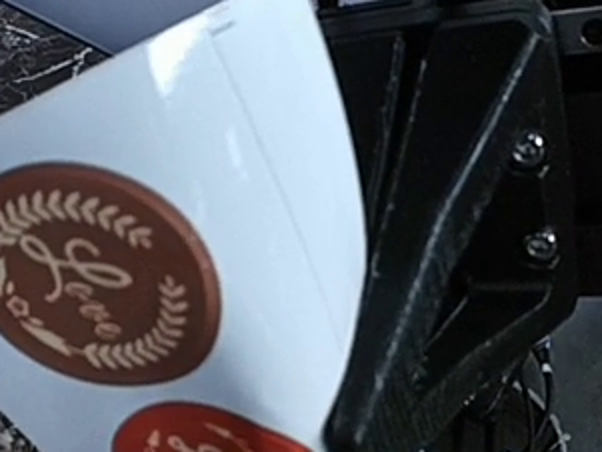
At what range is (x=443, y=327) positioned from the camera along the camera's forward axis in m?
0.121

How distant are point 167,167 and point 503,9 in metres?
0.078

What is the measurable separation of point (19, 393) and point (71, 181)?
1.36 inches

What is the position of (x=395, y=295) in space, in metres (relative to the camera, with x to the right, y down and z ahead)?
(0.013, 0.009, 0.092)

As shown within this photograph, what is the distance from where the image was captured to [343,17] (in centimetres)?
14.5

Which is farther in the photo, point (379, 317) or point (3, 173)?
point (379, 317)

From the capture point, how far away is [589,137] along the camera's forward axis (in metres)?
0.130

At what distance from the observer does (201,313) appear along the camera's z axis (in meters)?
0.075

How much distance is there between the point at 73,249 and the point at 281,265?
0.023 m

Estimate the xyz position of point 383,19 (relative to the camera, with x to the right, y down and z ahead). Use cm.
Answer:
(1.7, -4.1, 13.2)

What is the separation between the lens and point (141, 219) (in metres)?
0.069

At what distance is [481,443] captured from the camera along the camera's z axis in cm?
51.4

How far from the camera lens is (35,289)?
0.245 ft

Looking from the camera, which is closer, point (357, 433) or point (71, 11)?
point (357, 433)

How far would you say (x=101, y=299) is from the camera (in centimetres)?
7.5

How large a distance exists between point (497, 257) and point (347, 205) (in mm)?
53

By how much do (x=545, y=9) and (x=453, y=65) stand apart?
0.027m

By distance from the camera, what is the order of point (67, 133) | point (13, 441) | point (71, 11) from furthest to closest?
point (71, 11), point (13, 441), point (67, 133)

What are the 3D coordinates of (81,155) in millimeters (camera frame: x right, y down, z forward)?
(-22, -7, 66)

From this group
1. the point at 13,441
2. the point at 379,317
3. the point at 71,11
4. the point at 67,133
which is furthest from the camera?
the point at 71,11

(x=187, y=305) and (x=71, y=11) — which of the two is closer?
(x=187, y=305)

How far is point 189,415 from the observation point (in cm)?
8.1

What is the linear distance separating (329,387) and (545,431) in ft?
1.741
